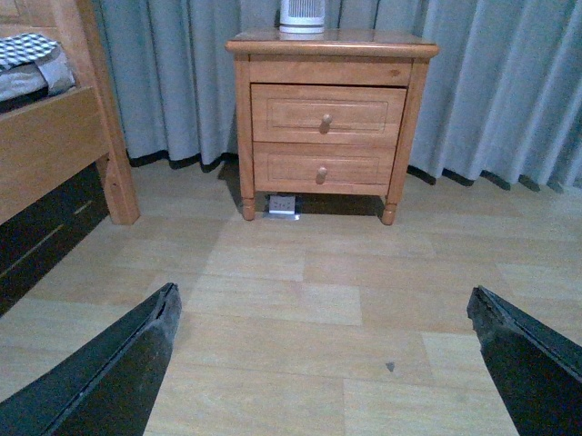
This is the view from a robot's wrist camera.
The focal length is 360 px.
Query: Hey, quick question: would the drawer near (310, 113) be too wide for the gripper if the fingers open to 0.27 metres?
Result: No.
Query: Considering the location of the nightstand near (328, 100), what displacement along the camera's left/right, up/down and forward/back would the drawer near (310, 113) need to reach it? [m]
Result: Right: 0.045 metres, then up: 0.029 metres, then back: 0.017 metres.
